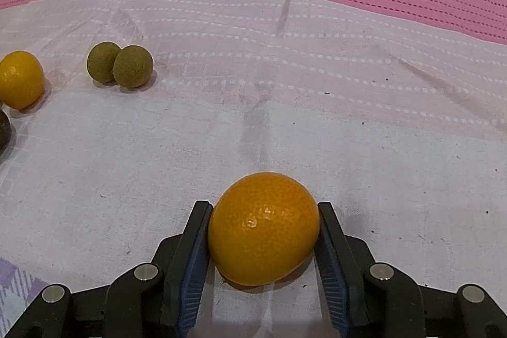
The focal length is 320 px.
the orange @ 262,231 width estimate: 3.9 centimeters
